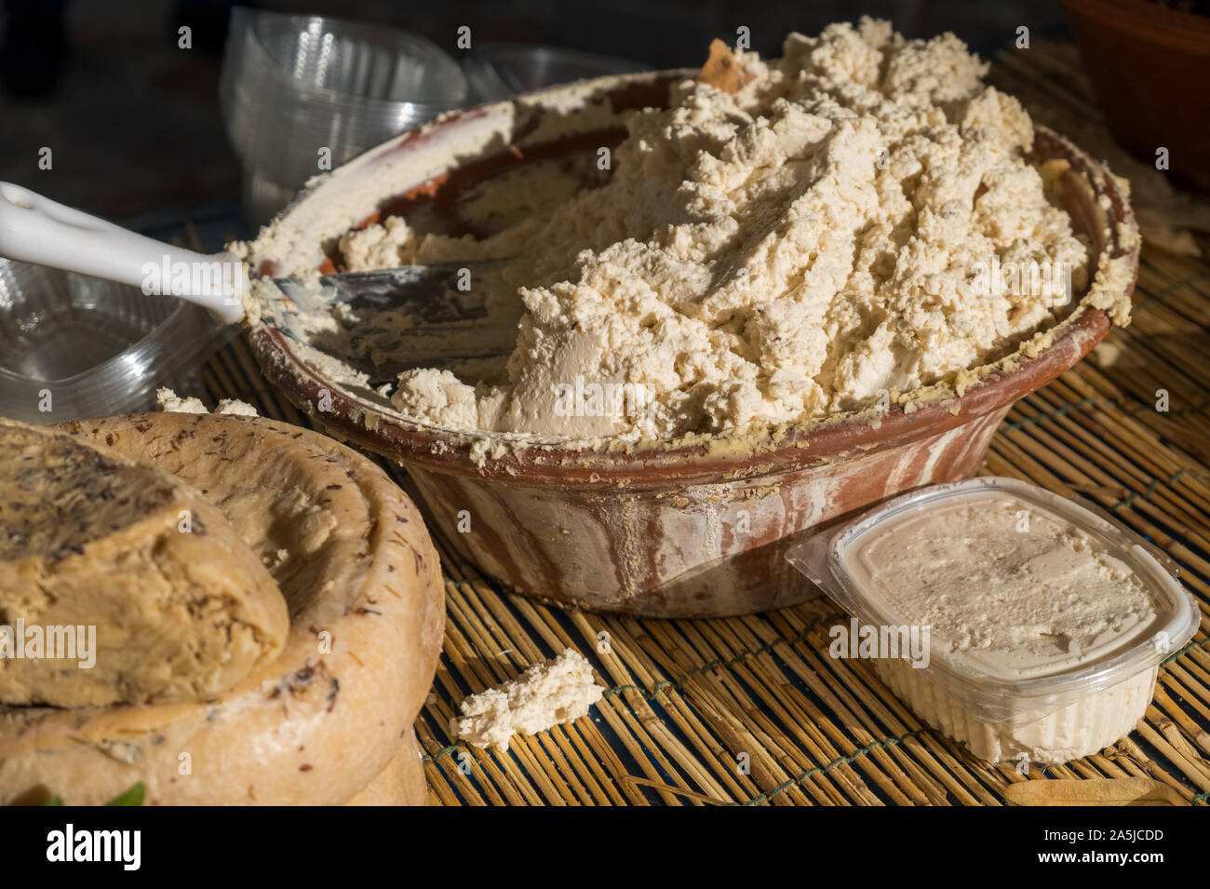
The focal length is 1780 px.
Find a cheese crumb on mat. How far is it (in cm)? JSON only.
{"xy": [529, 702], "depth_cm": 62.7}
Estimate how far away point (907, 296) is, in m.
0.613
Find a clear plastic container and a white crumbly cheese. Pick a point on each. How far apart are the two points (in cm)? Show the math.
Clear plastic container: at (987, 692), depth ≈ 58.0 cm
White crumbly cheese: at (765, 249), depth ≈ 61.7 cm
Offset across the image ≈ 16.4 cm
Depth offset = 61.7 - 58.0 = 3.7 cm
Distance = √(offset across the image² + depth offset²) = √(16.4² + 3.7²) = 16.8 cm
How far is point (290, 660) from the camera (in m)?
0.513
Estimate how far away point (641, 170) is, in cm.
68.9
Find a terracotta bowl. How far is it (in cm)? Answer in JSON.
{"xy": [656, 490], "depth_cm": 59.7}
